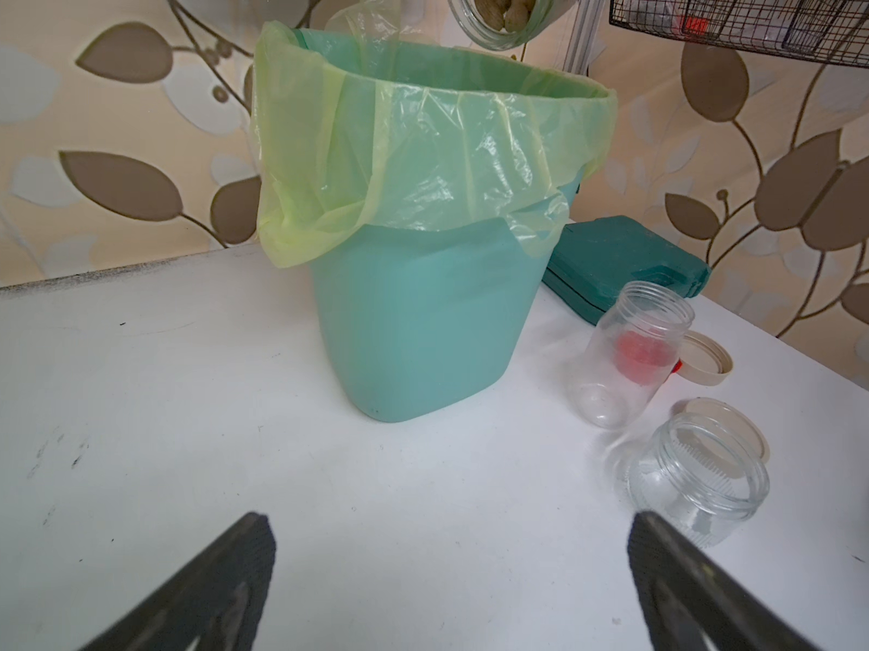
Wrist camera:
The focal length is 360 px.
[request] What's the lateral misalignment of the bag near (428,146) relative to the jaws (centimetres)? Answer in a sentence.
[reply] The lateral shift required before the jaws line up with the bag near (428,146) is 1 cm to the left.
[request] What is the up/down distance the TCP must travel in the tool frame to align with the bag near (428,146) (centimetres)? Answer in a sentence.
[reply] For the arm to point straight at the bag near (428,146), its up/down shift in the gripper's own frame is 8 cm up.
